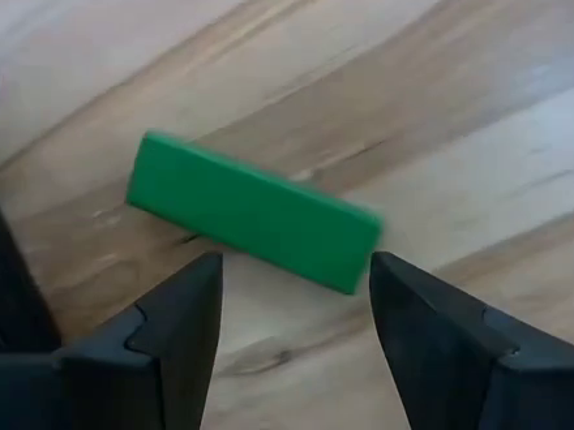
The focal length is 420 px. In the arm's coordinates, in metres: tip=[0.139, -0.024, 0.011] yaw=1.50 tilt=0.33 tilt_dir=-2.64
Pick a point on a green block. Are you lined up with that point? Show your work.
Green block: pixel (253, 213)
Spot straight below the gripper: (306, 261)
Gap right in the picture ~ -0.016 m
Gap up in the picture ~ 0.014 m
Picture right, in the arm's axes = (cos(yaw), sin(yaw)) = (cos(1.50), sin(1.50)) = (0.071, 0.997)
Picture up, in the arm's axes = (-sin(yaw), cos(yaw)) = (-0.997, 0.071)
Move = gap right * picture right + gap up * picture up = -0.016 * (0.071, 0.997) + 0.014 * (-0.997, 0.071) = (-0.015, -0.015) m
Target = tip + move = (0.139, -0.024) + (-0.015, -0.015) = (0.124, -0.039) m
Length of the move = sqrt((-0.015)**2 + (-0.015)**2) = 0.021 m
Lined up (within 0.02 m)? 0.021 >= 0.02, so no
